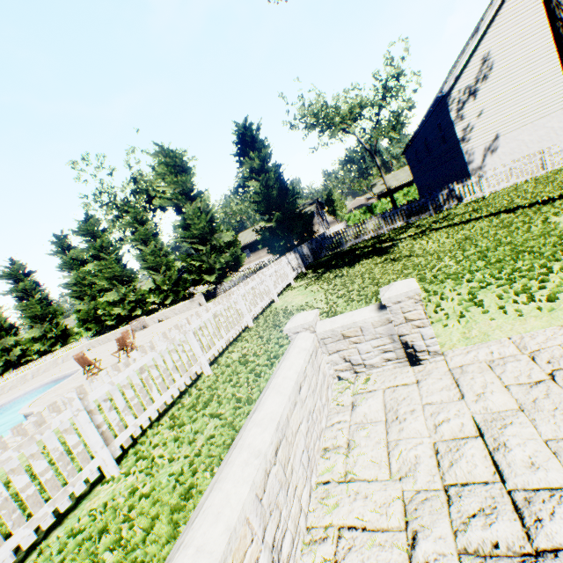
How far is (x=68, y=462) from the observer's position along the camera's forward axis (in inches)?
147

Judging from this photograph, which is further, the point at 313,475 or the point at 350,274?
the point at 350,274

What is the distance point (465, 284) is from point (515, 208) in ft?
21.2

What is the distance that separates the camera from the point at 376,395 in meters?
3.29

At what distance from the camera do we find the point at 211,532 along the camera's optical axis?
150cm

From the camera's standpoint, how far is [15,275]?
29703mm

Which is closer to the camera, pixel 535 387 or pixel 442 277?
pixel 535 387

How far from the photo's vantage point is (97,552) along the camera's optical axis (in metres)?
2.83

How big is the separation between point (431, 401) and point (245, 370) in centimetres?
375

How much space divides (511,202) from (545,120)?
8.58 m

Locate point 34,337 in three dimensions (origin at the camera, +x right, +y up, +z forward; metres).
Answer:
(-26.83, -6.07, 30.61)

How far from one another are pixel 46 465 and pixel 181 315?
1937cm

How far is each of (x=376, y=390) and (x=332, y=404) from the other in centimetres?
56

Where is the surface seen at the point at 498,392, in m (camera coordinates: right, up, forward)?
(2.01, -1.03, 2.61)

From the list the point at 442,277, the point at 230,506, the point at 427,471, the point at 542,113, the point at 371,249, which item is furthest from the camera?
the point at 542,113

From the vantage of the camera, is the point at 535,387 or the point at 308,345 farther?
the point at 308,345

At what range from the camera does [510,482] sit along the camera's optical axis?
188cm

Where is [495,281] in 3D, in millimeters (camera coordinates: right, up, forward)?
(3769, 8, 4953)

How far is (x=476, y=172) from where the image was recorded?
1600 cm

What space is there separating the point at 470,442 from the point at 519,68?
66.3 feet

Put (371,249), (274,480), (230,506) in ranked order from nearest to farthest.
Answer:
(230,506) < (274,480) < (371,249)

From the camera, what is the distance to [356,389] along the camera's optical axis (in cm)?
357

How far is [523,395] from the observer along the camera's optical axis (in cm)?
247
